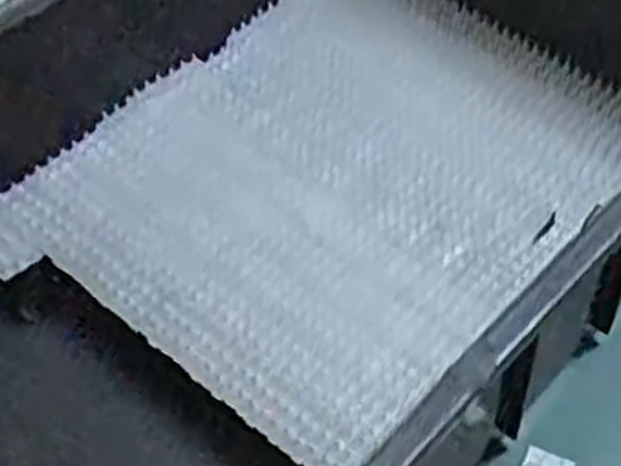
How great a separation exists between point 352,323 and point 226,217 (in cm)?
6.2

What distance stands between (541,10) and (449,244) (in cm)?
11.0

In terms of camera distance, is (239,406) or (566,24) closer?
(239,406)

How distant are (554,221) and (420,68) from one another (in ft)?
0.286

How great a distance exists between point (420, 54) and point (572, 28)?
0.058 m

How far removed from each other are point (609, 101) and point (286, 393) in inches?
6.57

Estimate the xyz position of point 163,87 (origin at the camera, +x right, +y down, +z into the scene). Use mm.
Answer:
(-54, -54, 393)

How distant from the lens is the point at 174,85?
0.394 metres

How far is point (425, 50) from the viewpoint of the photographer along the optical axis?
1.315ft

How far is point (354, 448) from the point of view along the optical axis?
0.295m

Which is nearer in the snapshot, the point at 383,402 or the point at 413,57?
the point at 383,402

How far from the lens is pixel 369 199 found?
14.09 inches

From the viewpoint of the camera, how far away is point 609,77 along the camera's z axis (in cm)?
38.2

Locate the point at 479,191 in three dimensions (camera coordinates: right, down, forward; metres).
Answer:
(0.059, -0.014, 0.356)

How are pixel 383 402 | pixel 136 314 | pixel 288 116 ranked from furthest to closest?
pixel 288 116, pixel 136 314, pixel 383 402

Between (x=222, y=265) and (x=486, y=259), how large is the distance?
8.7cm

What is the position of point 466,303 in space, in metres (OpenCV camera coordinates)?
(0.049, 0.022, 0.324)

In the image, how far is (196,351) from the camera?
323mm

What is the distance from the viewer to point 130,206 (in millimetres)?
359

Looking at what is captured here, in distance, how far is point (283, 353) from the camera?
31.8cm

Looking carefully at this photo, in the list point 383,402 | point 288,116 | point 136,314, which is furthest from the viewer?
point 288,116

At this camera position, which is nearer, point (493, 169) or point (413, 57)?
point (493, 169)

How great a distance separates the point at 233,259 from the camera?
0.344m
